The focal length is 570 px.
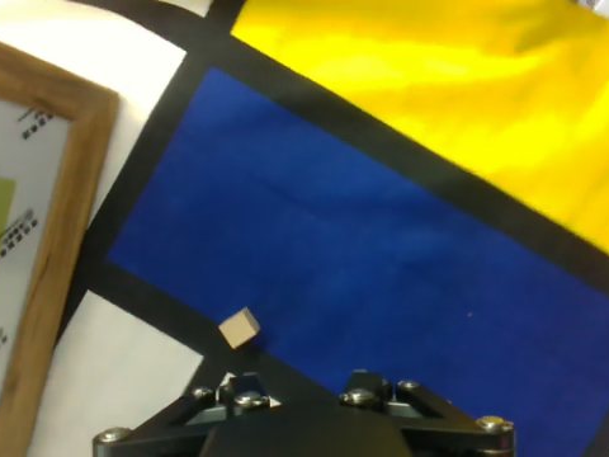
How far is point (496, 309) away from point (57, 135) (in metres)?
0.321

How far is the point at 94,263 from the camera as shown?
420 mm

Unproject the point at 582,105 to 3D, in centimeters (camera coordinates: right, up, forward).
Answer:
(19.3, 8.5, 39.4)

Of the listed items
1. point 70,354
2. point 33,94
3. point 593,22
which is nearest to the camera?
point 33,94

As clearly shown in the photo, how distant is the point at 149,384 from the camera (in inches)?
16.61

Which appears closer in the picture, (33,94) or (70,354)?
(33,94)

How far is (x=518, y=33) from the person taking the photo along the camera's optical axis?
391 millimetres

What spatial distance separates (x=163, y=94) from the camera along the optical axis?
0.412 m

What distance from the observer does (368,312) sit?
411mm

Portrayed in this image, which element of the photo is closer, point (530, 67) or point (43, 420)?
point (530, 67)

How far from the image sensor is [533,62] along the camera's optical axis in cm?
39.4

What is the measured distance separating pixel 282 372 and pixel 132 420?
4.53 inches

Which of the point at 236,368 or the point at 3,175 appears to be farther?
the point at 236,368

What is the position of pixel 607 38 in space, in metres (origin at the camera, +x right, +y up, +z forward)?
(0.207, 0.130, 0.389)

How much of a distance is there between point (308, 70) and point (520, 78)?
147 millimetres

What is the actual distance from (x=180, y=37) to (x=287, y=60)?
3.05 inches

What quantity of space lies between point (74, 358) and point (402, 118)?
294 millimetres

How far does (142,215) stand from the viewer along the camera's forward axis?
417 millimetres

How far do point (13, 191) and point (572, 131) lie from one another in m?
0.370

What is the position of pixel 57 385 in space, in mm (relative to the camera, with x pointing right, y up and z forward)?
(-180, -114, 425)

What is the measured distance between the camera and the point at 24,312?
15.50 inches

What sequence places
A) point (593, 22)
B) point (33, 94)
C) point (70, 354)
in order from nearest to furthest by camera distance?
point (33, 94), point (593, 22), point (70, 354)

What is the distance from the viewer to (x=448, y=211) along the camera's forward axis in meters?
0.405
